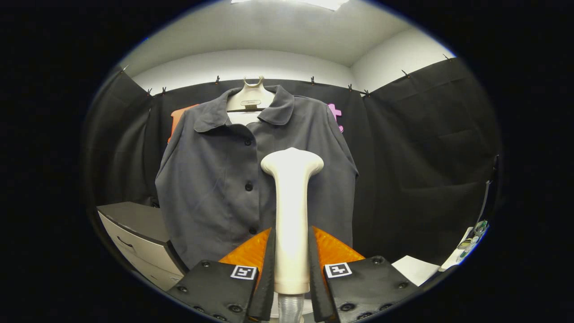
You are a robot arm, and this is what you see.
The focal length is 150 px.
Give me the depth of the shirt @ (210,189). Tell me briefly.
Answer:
The shirt @ (210,189) lies at roughly 257 mm from the camera.
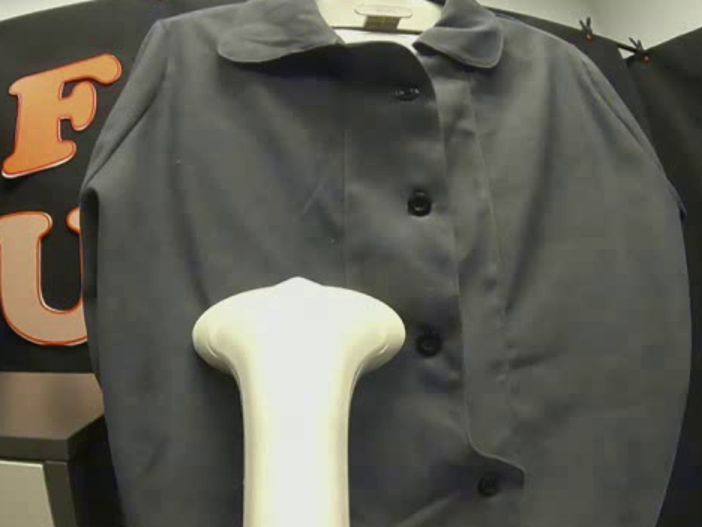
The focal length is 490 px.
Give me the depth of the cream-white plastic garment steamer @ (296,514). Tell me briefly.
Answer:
The cream-white plastic garment steamer @ (296,514) lies at roughly 122 mm from the camera.
